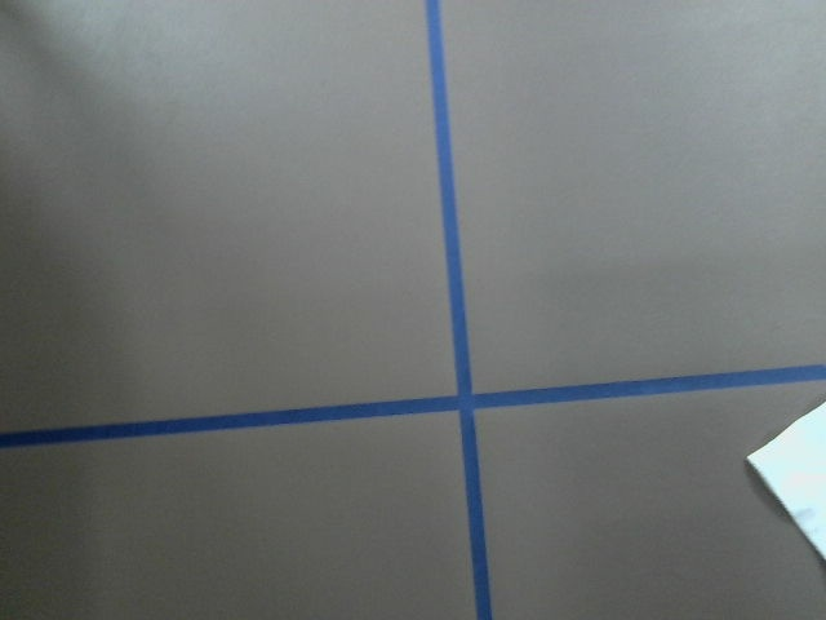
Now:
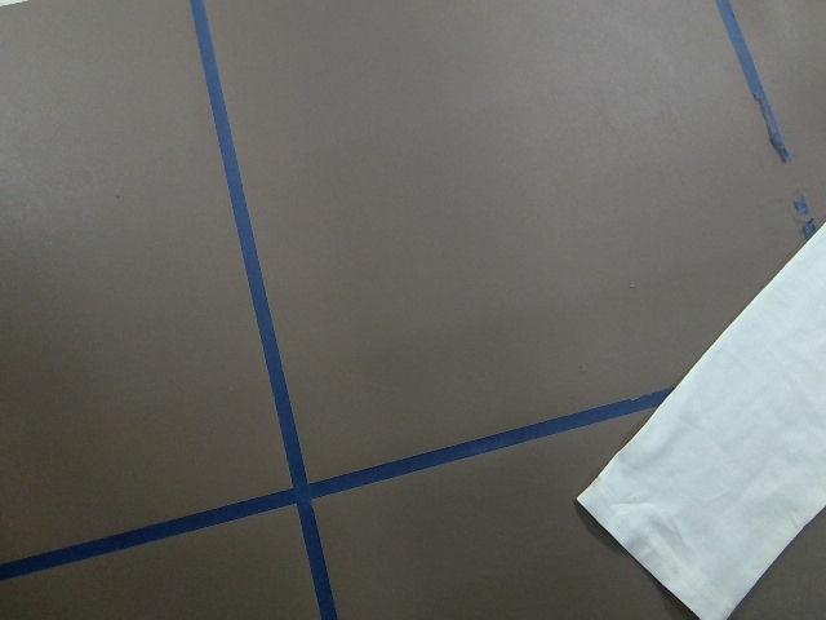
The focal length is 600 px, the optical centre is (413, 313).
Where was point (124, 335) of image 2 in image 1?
[313, 221]
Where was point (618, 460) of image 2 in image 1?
[800, 427]
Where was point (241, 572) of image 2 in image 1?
[399, 465]
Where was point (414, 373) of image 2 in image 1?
[595, 303]
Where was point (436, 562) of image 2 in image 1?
[590, 492]
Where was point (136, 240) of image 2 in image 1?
[334, 129]
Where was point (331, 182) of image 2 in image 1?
[535, 93]
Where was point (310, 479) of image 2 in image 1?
[475, 390]
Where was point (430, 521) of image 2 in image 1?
[590, 451]
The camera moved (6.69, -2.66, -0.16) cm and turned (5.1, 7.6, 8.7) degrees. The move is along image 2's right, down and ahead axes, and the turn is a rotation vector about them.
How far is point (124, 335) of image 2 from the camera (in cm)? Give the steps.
Same point in image 1: (313, 221)
Lens distortion: small
Corrected for the turn = (313, 221) rotated by (-5.1, -7.6, -8.7) degrees = (221, 295)
Parallax in x = 221 − 124 = 97 px
Pixels from centre = 221 − 413 = -192 px
Depth = (focal length × move right − pixels from centre × move ahead) ÷ parallax = (600 × 6.69 − (-192) × (-0.16)) ÷ 97 = (4014 − 30.72) ÷ 97 = 3983.28 ÷ 97 = 41.1 cm
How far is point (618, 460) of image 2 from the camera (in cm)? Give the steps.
Same point in image 1: (800, 427)
Lens distortion: small
Corrected for the turn = (800, 427) rotated by (-5.1, -7.6, -8.7) degrees = (716, 422)
Parallax in x = 716 − 618 = 98 px
Pixels from centre = 716 − 413 = 303 px
Depth = (focal length × move right − pixels from centre × move ahead) ÷ parallax = (600 × 6.69 − 303 × (-0.16)) ÷ 98 = (4014 − (-48.48)) ÷ 98 = 4062.48 ÷ 98 = 41.5 cm
